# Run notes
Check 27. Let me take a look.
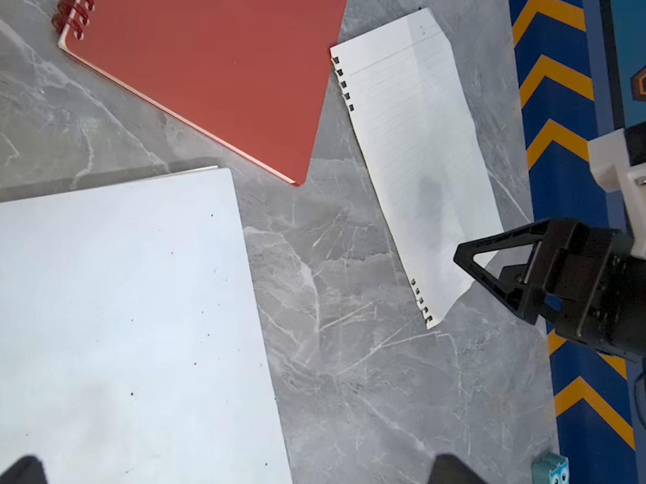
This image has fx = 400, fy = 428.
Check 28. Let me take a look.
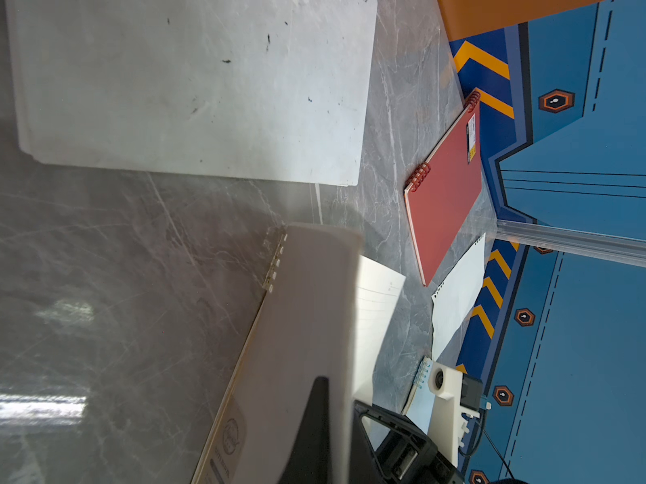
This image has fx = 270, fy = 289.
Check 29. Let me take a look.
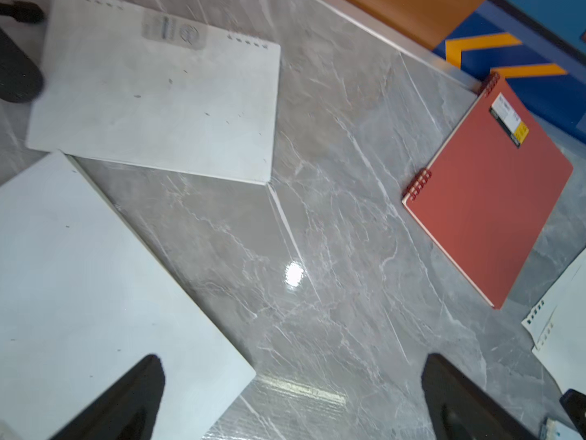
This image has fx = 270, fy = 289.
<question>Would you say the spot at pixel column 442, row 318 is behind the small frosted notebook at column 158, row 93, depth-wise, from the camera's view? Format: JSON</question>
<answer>{"estimate": true}</answer>
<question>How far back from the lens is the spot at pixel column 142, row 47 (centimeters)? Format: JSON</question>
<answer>{"estimate_cm": 27.4}</answer>
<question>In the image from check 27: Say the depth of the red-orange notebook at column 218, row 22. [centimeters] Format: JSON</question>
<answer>{"estimate_cm": 27.5}</answer>
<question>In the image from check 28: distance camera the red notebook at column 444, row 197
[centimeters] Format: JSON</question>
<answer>{"estimate_cm": 42.8}</answer>
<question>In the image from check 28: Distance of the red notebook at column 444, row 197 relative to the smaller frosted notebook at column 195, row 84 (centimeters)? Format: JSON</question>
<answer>{"estimate_cm": 38.4}</answer>
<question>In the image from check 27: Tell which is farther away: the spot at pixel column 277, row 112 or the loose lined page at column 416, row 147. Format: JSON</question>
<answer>{"estimate": "loose lined page at column 416, row 147"}</answer>
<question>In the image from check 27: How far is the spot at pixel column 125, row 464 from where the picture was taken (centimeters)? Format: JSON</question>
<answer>{"estimate_cm": 21.2}</answer>
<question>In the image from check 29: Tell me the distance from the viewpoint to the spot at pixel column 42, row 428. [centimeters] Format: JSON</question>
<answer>{"estimate_cm": 21.5}</answer>
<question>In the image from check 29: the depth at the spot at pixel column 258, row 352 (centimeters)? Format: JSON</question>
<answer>{"estimate_cm": 27.2}</answer>
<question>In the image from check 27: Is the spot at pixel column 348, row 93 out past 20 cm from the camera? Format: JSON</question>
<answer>{"estimate": true}</answer>
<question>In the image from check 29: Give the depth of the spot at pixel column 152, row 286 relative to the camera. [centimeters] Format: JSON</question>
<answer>{"estimate_cm": 25.3}</answer>
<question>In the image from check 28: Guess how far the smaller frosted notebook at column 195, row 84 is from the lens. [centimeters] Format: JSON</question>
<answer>{"estimate_cm": 15.2}</answer>
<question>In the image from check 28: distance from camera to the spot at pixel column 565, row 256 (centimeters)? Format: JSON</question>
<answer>{"estimate_cm": 69.3}</answer>
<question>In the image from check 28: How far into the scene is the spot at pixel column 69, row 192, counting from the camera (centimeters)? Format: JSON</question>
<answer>{"estimate_cm": 12.8}</answer>
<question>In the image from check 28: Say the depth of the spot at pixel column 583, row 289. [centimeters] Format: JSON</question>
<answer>{"estimate_cm": 65.0}</answer>
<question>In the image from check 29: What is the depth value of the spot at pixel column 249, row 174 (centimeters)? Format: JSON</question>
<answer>{"estimate_cm": 28.8}</answer>
